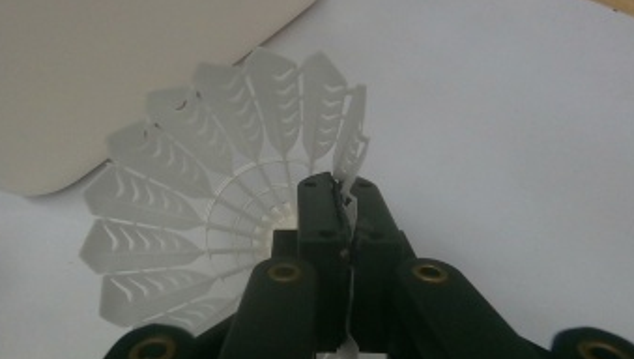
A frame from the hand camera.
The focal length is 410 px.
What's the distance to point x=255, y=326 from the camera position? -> 60 mm
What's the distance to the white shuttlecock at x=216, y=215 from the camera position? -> 169 mm
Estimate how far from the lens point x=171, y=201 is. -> 159 mm
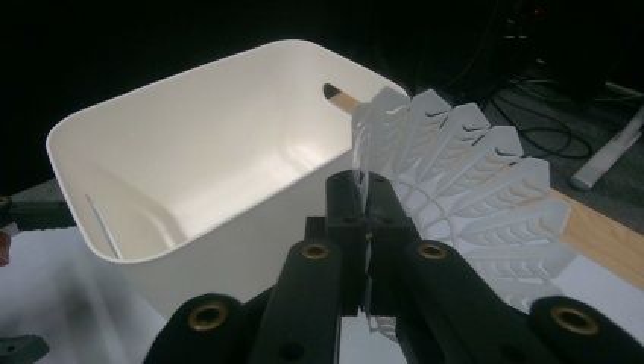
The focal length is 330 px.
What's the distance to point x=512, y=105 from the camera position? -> 1607 mm
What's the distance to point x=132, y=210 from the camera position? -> 343 mm
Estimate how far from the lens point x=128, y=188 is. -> 334 mm
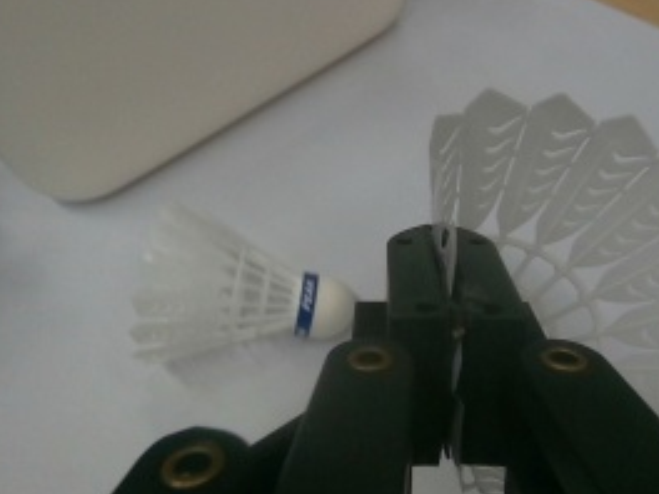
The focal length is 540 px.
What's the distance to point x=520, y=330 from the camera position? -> 75 mm
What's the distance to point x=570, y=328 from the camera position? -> 161 mm
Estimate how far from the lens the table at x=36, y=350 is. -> 242 mm
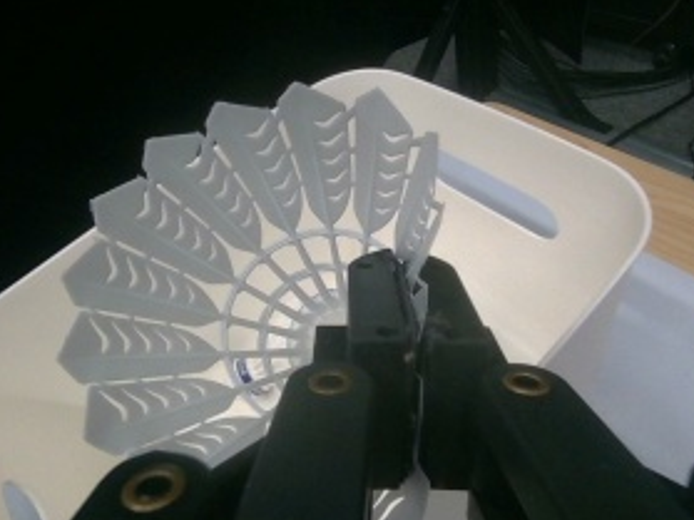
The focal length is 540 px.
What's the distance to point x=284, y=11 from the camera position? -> 1215 mm
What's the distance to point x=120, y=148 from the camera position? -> 1157 mm
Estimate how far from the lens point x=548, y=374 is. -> 73 mm
